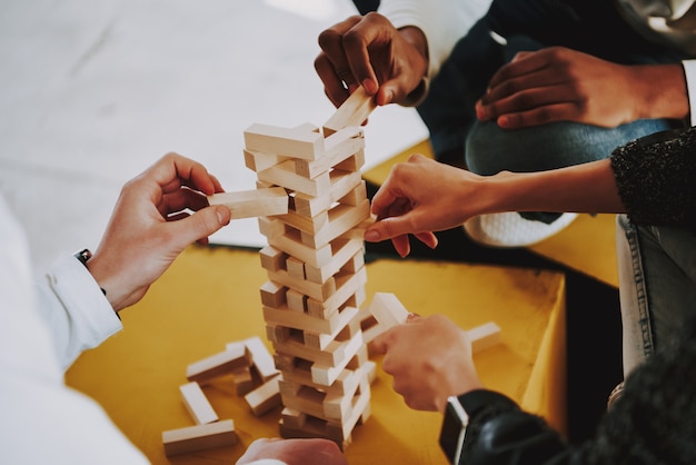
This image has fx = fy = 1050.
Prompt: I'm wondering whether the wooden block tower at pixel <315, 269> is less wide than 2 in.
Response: no

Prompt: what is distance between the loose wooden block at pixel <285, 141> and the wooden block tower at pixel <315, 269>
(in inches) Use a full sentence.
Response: The straight-line distance between the loose wooden block at pixel <285, 141> and the wooden block tower at pixel <315, 269> is 5.0 in.

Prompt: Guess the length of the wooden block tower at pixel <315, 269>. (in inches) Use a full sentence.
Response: The longest visible dimension of the wooden block tower at pixel <315, 269> is 11.2 in.

